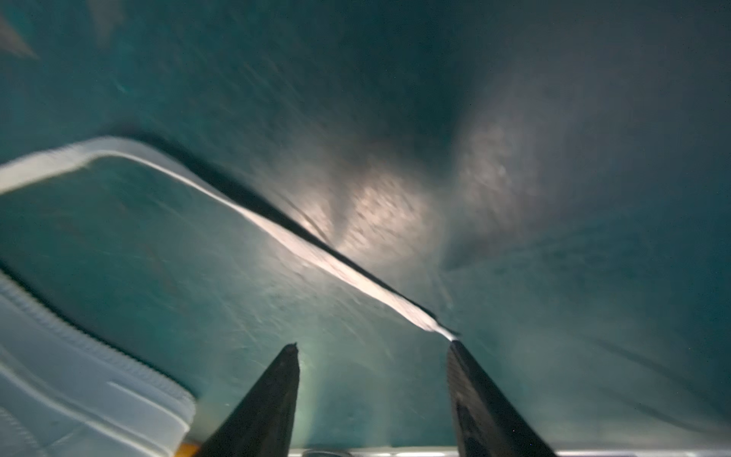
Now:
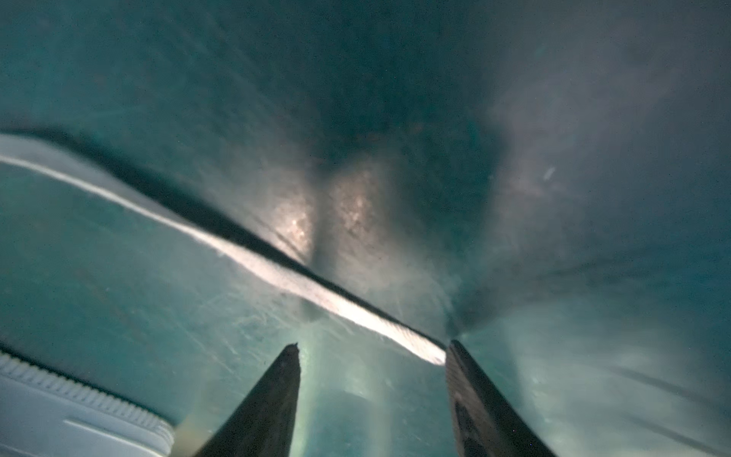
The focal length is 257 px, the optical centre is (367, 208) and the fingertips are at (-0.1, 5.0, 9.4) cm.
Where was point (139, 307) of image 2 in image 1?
[186, 277]
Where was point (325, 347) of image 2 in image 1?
[335, 315]
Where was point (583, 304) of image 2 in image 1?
[540, 277]
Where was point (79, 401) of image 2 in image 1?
[119, 367]
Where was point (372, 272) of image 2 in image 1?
[376, 248]
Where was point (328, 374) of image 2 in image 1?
[336, 343]
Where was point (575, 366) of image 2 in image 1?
[542, 334]
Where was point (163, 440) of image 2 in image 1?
[187, 409]
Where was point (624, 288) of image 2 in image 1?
[571, 263]
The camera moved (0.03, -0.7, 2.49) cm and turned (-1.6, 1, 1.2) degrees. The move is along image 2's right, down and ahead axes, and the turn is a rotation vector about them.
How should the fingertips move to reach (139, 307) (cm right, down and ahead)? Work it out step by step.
Same point in image 1: (186, 277)
Lens distortion: small
With the camera's turn undone = (186, 277) rotated by (1.6, -1, -1.2) degrees = (182, 274)
Shift in x = 182 - 139 = 43 px
Pixels from centre = 182 - 367 = -185 px
Depth = (focal length · move right - pixels from centre · move ahead) / shift = (257 · 0.03 - (-185) · 2.49) / 43 = (7.71 - (-460.65)) / 43 = 468.36 / 43 = 10.9 cm
Right of the camera ≈ -9.7 cm
Down from the camera ≈ 3.9 cm
From the fingertips = (right, down, depth) - fingertips = (-9.7, 3.9, 10.9) - (-0.1, 5.0, 9.4) = (-9.6, -1.1, 1.5) cm
If I closed now, would that point be between the fingertips? no
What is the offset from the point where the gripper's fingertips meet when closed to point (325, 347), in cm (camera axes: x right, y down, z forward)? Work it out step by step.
Same point in image 1: (335, 315)
Lens distortion: small
With the camera's turn undone = (335, 315) rotated by (1.6, -1, -1.2) degrees = (333, 308)
Shift in y = 308 - 347 = -39 px
Pixels from centre = 308 - 208 = 100 px
Depth = (focal length · move down - pixels from centre · move ahead) / shift = (257 · (-0.7) - 100 · 2.49) / (-39) = (-179.9 - 249) / (-39) = -428.9 / (-39) = 11.0 cm
Right of the camera ≈ -1.8 cm
Down from the camera ≈ 5.6 cm
From the fingertips = (right, down, depth) - fingertips = (-1.8, 5.6, 11.0) - (-0.1, 5.0, 9.4) = (-1.7, 0.6, 1.6) cm
If I closed now, would that point be between the fingertips? maybe
